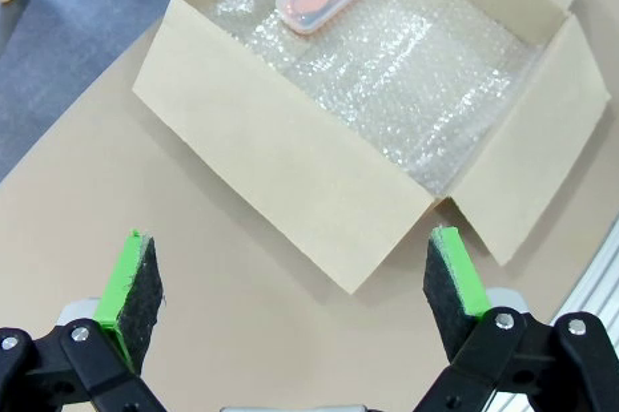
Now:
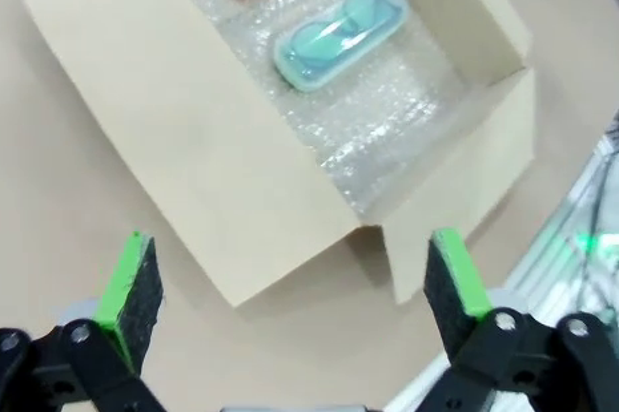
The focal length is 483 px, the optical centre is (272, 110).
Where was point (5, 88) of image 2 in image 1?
[136, 162]
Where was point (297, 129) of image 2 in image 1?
[376, 135]
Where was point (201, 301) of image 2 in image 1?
[327, 297]
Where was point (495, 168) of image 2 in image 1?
[566, 119]
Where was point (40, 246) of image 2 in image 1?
[188, 278]
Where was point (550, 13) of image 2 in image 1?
out of view
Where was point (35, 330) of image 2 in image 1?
[193, 347]
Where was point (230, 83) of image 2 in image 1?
[300, 111]
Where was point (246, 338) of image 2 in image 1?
[372, 322]
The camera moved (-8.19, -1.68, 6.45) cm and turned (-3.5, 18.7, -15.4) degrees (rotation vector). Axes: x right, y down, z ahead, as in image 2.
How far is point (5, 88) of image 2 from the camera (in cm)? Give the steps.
Match in image 1: (136, 162)
Lens distortion: too large to triangulate
Depth by eye ≈ 40.3 cm
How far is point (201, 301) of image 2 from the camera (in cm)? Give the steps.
Match in image 1: (327, 297)
Lens distortion: too large to triangulate
Depth by eye ≈ 39.9 cm
